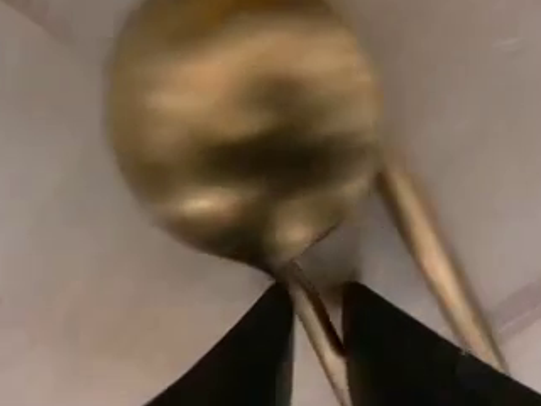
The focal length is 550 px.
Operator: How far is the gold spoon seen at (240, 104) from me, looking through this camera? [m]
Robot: Its depth is about 0.073 m.
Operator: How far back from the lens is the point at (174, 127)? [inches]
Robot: It's about 2.9 in away.
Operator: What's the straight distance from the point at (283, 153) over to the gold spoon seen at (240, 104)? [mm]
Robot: Approximately 9 mm.
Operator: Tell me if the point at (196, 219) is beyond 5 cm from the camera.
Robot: yes
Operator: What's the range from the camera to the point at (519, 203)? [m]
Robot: About 0.094 m.
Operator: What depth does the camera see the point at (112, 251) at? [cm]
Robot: It's roughly 9.7 cm from the lens.
